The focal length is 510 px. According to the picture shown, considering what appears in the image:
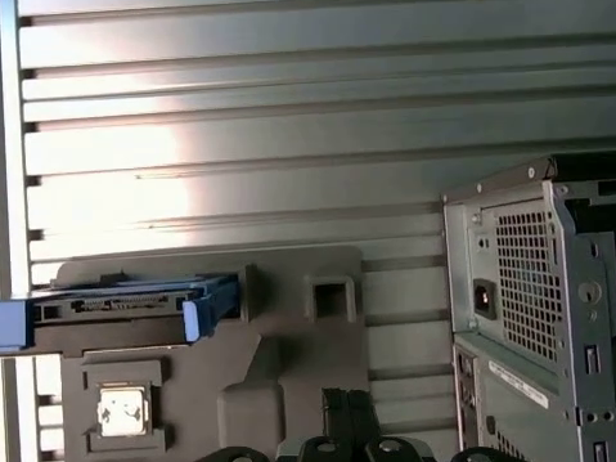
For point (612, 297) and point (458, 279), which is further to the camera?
point (458, 279)

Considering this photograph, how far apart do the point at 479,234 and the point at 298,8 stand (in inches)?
8.37

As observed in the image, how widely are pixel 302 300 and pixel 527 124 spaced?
214 millimetres

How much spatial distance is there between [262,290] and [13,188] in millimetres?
198

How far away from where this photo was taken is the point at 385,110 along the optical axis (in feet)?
1.23

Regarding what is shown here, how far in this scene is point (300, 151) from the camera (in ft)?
1.23

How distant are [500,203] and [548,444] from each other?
133mm

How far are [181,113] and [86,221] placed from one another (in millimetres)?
106

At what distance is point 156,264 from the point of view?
0.37 metres

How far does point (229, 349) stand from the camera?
366 millimetres

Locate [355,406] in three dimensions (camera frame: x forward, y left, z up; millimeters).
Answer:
(148, -14, -51)

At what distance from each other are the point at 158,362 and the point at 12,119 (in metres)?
0.21

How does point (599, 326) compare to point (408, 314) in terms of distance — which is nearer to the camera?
point (599, 326)

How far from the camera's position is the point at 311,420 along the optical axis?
366 millimetres

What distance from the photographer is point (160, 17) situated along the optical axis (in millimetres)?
376

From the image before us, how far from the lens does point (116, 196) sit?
0.38 m

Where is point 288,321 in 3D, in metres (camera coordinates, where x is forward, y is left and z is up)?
(0.368, 0.014, -0.064)

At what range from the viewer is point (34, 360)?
1.226ft

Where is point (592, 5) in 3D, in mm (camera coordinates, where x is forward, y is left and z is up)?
(378, -219, 173)

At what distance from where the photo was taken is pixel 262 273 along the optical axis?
0.37 metres

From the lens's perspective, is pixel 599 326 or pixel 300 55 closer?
pixel 599 326
